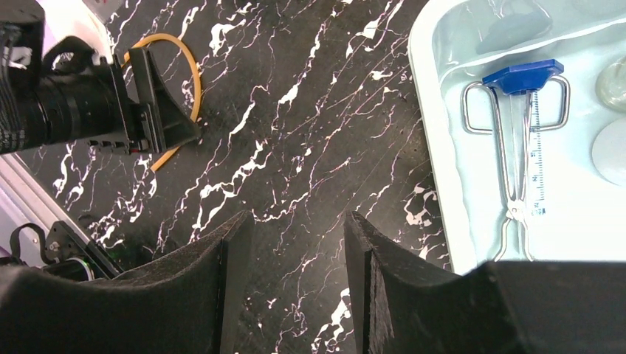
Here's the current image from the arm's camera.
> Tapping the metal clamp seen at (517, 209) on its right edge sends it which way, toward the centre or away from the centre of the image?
toward the centre
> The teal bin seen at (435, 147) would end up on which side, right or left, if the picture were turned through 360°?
right
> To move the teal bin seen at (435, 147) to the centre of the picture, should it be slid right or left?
left
